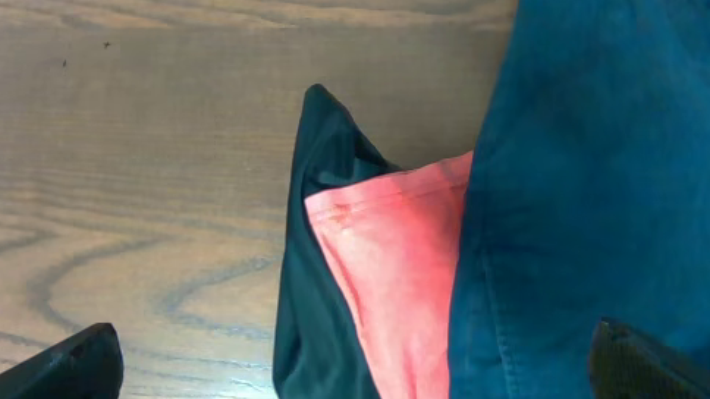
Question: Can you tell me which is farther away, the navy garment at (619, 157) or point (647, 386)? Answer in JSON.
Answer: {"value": "navy garment at (619, 157)"}

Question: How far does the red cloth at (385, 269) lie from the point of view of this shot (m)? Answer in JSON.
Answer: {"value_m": 0.307}

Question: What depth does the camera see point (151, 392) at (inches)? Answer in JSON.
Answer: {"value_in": 12.2}

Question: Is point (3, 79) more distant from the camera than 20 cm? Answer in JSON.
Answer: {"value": true}

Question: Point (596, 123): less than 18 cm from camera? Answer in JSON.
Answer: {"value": false}

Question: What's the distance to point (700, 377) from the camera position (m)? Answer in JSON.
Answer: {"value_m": 0.074}

